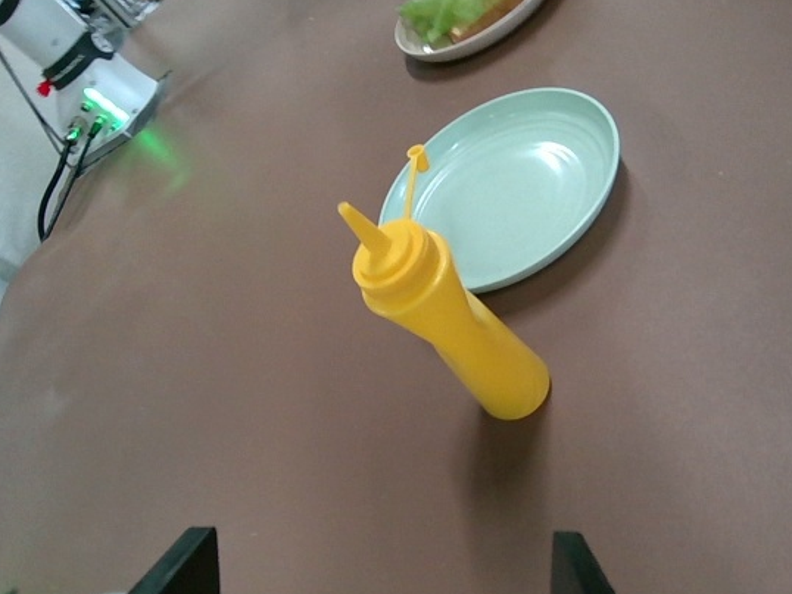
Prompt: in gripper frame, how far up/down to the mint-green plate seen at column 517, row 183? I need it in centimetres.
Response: In the gripper's frame, the vertical correction needed to align with the mint-green plate seen at column 517, row 183 is 14.6 centimeters up.

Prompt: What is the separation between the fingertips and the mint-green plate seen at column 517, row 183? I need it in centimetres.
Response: The distance separating the mint-green plate from the fingertips is 34.3 centimeters.

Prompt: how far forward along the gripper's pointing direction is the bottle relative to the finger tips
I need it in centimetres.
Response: Depth-wise, along the approach, the bottle lies in front of the fingers by 8.2 centimeters.

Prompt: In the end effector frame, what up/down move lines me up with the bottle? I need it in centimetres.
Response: Seen from the wrist camera, the bottle sits off the gripper axis vertically, at 7.6 centimeters up.

